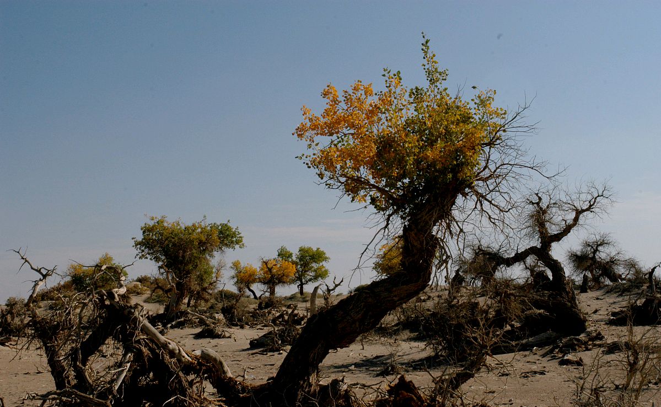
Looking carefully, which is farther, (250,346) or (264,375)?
(250,346)

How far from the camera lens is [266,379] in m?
12.1

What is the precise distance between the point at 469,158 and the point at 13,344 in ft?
61.8

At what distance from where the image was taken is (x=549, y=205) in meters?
17.3

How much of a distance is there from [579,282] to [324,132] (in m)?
24.2

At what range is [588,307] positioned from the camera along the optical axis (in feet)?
67.8

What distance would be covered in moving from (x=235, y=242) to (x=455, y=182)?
28078mm

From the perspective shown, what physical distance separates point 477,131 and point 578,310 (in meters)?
9.83

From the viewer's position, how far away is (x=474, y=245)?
14305 mm

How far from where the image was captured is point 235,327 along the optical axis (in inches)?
912

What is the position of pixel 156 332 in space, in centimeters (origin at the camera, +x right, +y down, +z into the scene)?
(-272, 202, 821)

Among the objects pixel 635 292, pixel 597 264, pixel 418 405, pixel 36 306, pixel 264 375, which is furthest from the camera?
pixel 597 264

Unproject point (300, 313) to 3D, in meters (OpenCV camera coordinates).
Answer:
(-1.33, 4.91, 23.47)

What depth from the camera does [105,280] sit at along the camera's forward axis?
33938mm

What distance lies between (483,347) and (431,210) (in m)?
2.22

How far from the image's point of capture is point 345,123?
31.1 feet

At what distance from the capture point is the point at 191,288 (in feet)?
88.1

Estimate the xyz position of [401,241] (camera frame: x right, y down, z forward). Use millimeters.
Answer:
(1239, 658, 9164)

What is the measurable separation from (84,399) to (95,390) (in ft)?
1.57

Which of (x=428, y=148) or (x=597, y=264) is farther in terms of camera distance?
(x=597, y=264)

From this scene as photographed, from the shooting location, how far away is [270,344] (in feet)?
54.5

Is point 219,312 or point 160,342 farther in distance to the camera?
point 219,312

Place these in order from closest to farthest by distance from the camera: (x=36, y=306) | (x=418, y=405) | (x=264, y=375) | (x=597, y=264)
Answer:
(x=418, y=405)
(x=36, y=306)
(x=264, y=375)
(x=597, y=264)
